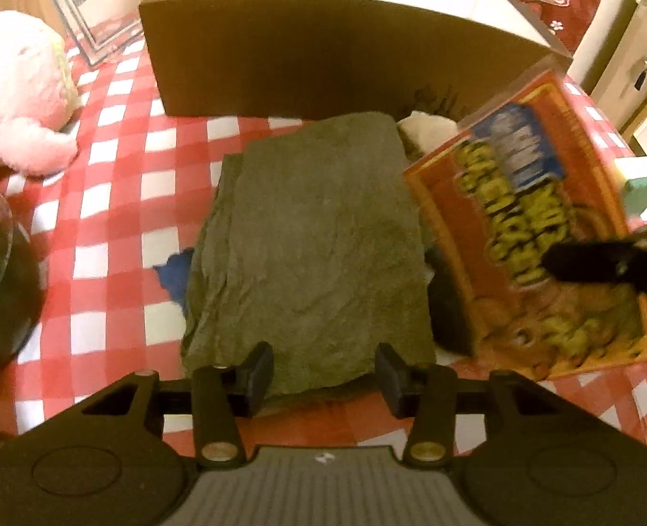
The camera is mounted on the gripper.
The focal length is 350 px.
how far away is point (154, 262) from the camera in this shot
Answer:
Depth: 22.2 cm.
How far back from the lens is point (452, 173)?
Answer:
Point (452, 173) sits about 16.1 cm away.
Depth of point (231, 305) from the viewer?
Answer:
The depth is 18.0 cm.
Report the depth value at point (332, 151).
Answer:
About 22.4 cm.
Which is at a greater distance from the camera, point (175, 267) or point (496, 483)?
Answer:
I'd go with point (175, 267).
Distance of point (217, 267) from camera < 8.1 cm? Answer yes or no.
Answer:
No
